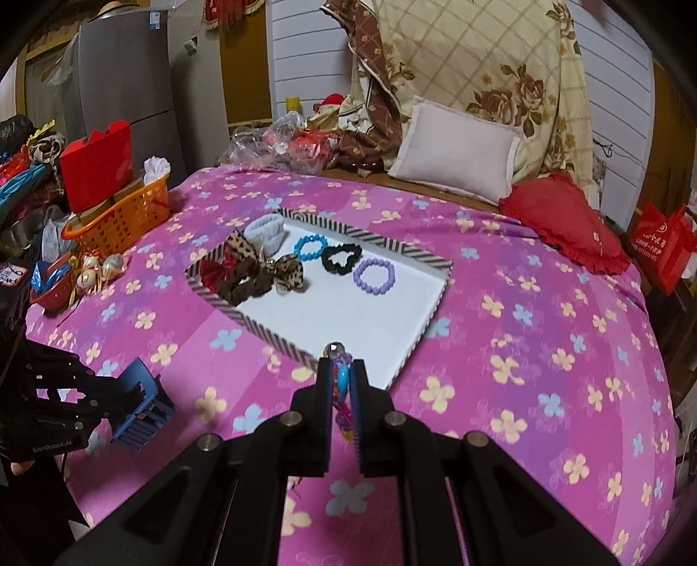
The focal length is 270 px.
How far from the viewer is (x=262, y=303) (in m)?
0.35

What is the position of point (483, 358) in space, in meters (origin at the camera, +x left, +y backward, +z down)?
(-0.176, -0.277, 0.072)

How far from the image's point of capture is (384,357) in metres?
0.29

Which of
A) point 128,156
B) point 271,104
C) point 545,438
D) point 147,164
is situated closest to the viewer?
point 545,438

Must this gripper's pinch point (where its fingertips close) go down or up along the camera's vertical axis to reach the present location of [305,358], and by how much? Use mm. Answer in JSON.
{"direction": "down", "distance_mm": 23}

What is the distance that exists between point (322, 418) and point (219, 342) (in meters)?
0.27

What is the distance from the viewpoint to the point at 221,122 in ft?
4.00

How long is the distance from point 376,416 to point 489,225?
519mm

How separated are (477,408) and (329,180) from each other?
0.66 meters

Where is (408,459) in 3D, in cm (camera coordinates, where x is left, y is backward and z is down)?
(-2.0, -6.1, 4.4)

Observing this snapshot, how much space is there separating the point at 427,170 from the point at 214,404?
2.739 ft

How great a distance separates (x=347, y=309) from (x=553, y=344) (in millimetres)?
303

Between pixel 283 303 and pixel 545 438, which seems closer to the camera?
pixel 545 438

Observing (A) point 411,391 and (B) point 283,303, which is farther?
(B) point 283,303

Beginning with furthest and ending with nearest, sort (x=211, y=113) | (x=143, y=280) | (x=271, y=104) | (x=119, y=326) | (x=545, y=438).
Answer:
(x=211, y=113), (x=271, y=104), (x=143, y=280), (x=119, y=326), (x=545, y=438)

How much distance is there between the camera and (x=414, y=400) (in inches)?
9.76

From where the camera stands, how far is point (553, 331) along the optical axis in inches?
11.63

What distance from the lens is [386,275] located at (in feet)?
1.26

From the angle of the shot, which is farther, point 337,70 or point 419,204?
point 337,70

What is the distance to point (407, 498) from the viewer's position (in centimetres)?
4.9

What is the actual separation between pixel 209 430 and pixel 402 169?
86.5cm

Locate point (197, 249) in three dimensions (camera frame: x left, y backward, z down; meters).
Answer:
(0.264, -0.451, -0.092)

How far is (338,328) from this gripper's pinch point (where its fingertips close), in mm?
189

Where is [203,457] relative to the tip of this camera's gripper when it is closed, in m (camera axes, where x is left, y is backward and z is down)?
(0.039, 0.071, 0.009)

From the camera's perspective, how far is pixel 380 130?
78.7 cm

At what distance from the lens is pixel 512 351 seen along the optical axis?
0.921ft

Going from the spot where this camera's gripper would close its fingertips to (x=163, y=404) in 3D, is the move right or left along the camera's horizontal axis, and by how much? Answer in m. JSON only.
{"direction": "left", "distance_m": 0.132}
